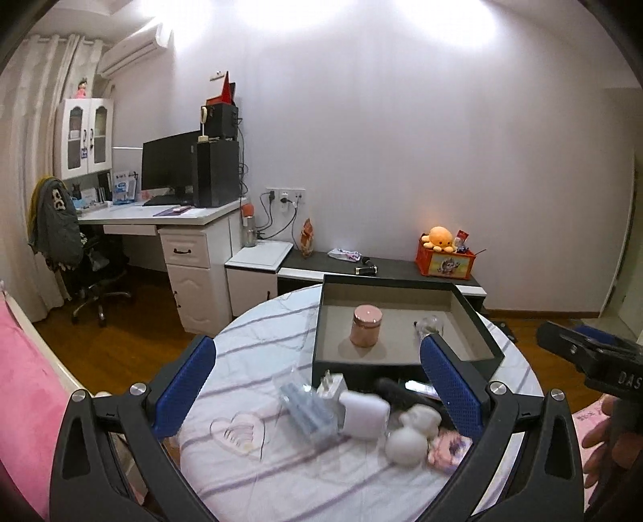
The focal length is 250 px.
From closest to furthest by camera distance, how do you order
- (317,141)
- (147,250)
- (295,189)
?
(317,141), (295,189), (147,250)

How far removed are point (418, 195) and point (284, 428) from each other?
1.451 meters

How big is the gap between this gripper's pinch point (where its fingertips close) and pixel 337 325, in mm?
307

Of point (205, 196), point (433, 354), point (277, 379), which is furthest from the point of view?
point (205, 196)

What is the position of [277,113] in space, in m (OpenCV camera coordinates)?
(-0.233, -0.919, 1.293)

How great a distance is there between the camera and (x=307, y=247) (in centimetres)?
148.7

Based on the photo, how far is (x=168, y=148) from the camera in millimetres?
1289

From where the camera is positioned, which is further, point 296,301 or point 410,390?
point 296,301

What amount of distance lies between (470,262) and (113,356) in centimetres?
220.3

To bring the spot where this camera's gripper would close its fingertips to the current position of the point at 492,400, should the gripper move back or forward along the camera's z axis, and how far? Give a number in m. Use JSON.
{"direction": "back", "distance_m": 0.075}

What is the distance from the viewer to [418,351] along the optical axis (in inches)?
14.29

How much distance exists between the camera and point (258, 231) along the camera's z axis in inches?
62.96

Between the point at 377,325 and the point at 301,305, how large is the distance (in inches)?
6.80

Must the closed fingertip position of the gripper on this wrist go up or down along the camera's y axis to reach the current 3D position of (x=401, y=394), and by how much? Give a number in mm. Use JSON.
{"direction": "down", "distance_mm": 113}

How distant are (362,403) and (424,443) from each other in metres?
0.086

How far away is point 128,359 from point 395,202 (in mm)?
1862

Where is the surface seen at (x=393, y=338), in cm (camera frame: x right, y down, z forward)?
(13.3, 12.6, 39.4)

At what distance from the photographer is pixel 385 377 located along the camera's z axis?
27.9 cm

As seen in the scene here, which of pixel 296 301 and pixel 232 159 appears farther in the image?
pixel 232 159

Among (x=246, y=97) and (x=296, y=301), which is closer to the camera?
(x=296, y=301)

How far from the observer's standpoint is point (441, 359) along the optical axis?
0.278 ft

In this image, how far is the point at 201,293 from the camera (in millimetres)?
1216

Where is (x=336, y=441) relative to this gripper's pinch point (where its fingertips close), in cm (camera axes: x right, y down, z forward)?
(2.3, 16.3, 9.3)

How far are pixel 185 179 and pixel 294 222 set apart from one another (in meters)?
0.778

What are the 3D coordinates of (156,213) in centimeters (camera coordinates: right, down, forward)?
(-89.3, -28.9, 116.7)

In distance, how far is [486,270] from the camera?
1.474 m

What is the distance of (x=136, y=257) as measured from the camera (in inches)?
74.05
